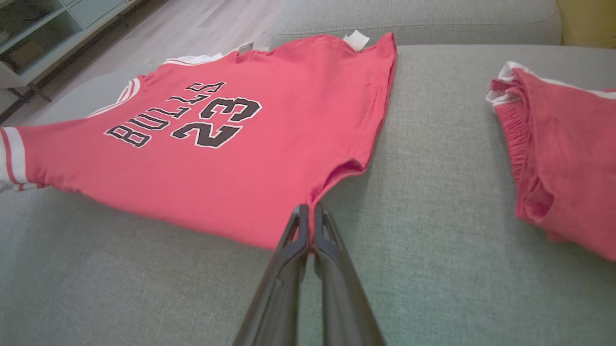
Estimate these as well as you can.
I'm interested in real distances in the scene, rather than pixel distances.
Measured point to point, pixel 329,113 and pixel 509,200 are 17 centimeters apart.
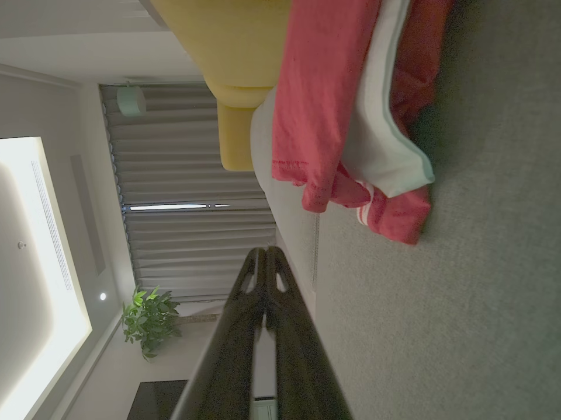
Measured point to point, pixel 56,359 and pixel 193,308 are 169 centimeters apart.
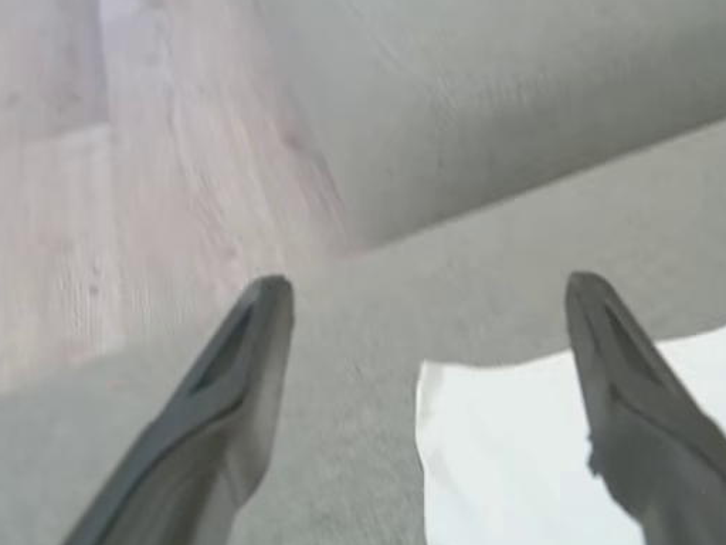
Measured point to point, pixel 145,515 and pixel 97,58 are 122 centimeters apart.
